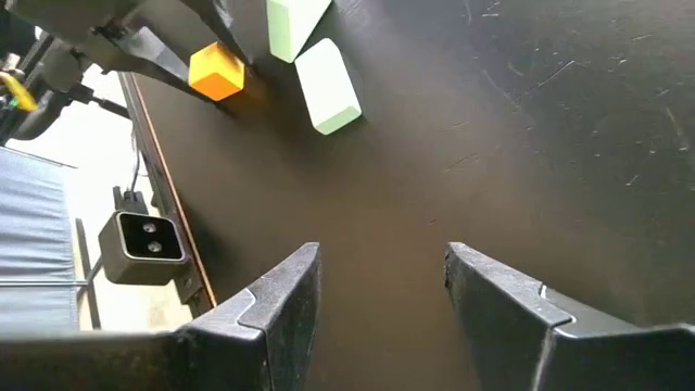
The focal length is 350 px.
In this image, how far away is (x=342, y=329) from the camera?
8.08 inches

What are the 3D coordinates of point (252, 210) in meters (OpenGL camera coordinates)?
(-0.075, -0.010, -0.263)

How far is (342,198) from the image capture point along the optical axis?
0.742ft

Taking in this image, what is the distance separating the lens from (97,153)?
221.7cm

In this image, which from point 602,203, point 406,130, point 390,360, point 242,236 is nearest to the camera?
point 602,203

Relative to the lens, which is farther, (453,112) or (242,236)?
(242,236)

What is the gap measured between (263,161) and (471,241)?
6.47 inches

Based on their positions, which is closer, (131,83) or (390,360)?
(390,360)

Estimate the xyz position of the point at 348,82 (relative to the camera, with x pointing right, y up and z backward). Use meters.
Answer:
(-0.004, 0.075, -0.232)

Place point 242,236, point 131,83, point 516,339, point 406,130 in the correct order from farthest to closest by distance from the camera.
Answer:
point 131,83 → point 242,236 → point 406,130 → point 516,339

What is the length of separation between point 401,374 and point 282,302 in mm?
141

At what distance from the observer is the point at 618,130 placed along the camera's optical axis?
161mm

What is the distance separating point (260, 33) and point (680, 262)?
32.0 cm

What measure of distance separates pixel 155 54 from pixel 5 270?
81.19 inches

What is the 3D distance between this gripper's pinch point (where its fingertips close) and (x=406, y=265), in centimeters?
9.0

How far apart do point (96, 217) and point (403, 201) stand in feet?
8.118

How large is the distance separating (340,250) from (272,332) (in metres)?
0.157

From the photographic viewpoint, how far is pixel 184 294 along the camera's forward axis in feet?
0.891

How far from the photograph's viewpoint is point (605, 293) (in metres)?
0.149

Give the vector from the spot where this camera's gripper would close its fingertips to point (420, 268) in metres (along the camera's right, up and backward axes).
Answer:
(0.026, -0.021, -0.082)

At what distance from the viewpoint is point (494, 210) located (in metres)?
0.179

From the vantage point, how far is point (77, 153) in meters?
2.328

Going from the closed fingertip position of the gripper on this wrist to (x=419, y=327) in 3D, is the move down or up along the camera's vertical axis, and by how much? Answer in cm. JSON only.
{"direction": "down", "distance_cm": 5.0}

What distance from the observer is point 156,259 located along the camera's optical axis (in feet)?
0.817

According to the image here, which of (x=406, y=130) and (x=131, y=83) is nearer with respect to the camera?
(x=406, y=130)

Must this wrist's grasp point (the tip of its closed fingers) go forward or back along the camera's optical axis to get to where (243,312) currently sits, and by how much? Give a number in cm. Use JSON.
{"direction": "back", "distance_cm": 4.5}

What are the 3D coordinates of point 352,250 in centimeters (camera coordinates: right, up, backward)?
(-0.1, -3.3, -21.4)
